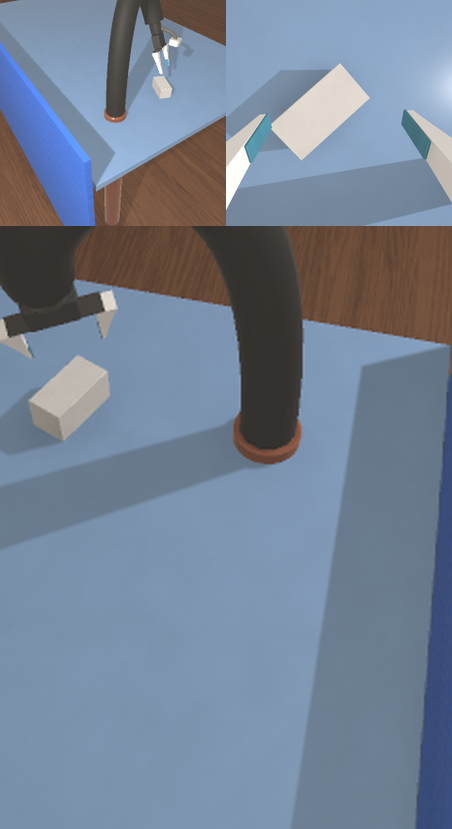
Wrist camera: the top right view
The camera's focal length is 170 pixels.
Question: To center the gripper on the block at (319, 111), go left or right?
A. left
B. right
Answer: A.

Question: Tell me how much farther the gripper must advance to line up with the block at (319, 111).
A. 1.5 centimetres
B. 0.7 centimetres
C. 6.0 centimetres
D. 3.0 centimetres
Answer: C.

